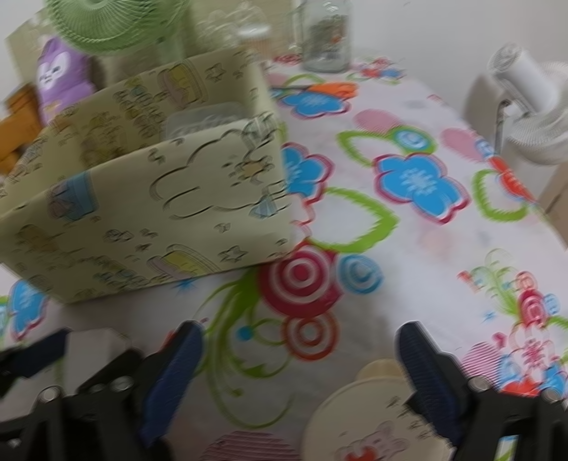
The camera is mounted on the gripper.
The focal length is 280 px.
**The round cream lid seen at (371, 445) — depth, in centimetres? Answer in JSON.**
{"result_cm": 9.8}

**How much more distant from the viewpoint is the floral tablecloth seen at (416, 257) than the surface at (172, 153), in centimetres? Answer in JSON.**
{"result_cm": 6.7}

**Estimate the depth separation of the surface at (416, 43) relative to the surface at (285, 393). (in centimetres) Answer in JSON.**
{"result_cm": 33.2}

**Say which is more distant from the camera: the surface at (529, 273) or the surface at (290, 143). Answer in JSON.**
{"result": "surface at (290, 143)"}

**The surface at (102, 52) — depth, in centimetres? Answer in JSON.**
{"result_cm": 25.9}

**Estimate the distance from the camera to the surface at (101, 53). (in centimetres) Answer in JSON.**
{"result_cm": 26.0}

